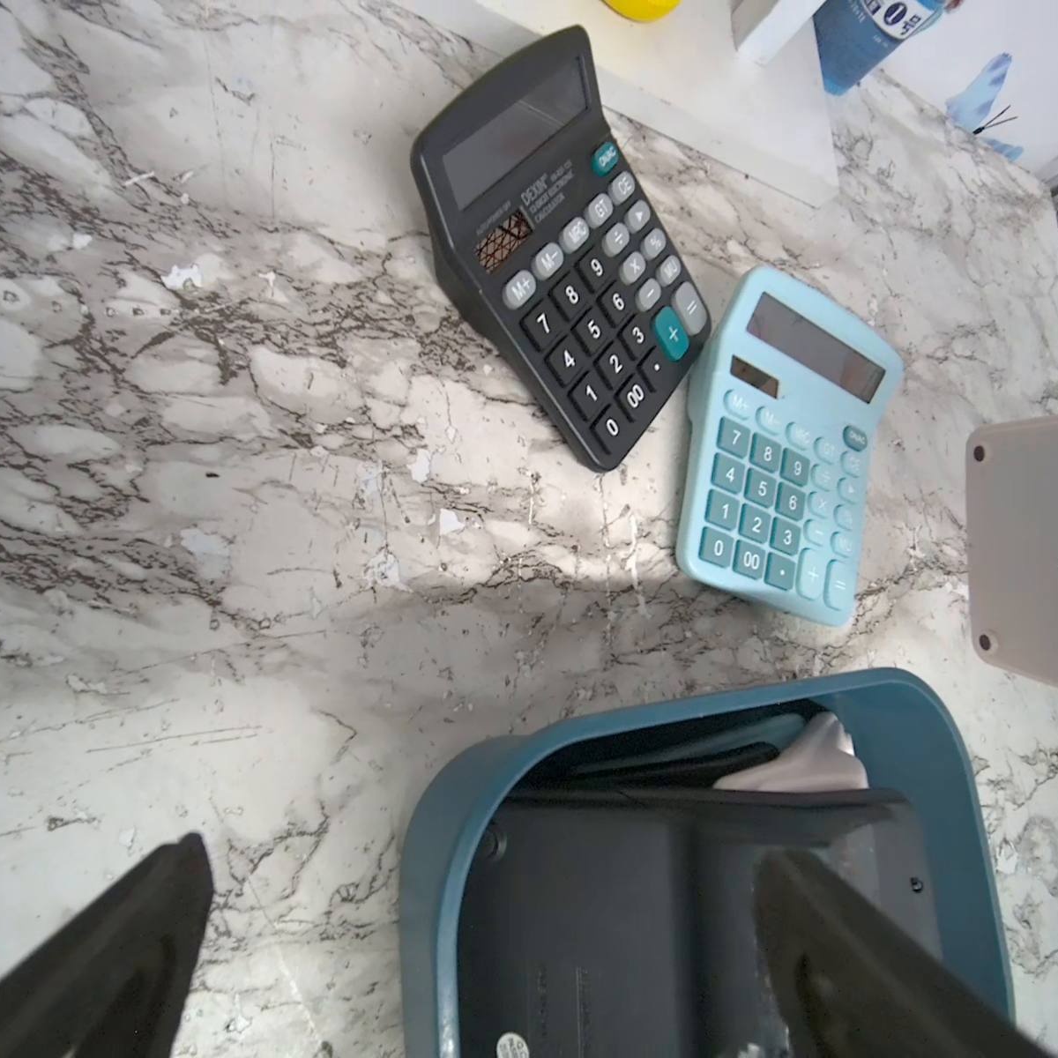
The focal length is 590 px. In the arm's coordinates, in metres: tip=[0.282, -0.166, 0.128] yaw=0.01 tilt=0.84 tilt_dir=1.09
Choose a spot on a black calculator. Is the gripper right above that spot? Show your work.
Black calculator: at (562, 273)
Going straight down, the gripper lands at: (314, 786)
Gap right in the image ~ 0.086 m
Gap up in the image ~ 0.190 m
Image right, in the arm's axes = (cos(yaw), sin(yaw)) = (cos(0.01), sin(0.01)) = (1.000, 0.010)
Image up, in the arm's axes = (-sin(yaw), cos(yaw)) = (-0.010, 1.000)
Move = gap right * image right + gap up * image up = 0.086 * (1.000, 0.010) + 0.190 * (-0.010, 1.000) = (0.084, 0.191) m
Target = tip + move = (0.282, -0.166) + (0.084, 0.191) = (0.366, 0.025) m
Length of the move = sqrt(0.084**2 + 0.191**2) = 0.209 m
Lined up (within 0.02 m)? 0.209 >= 0.02, so no
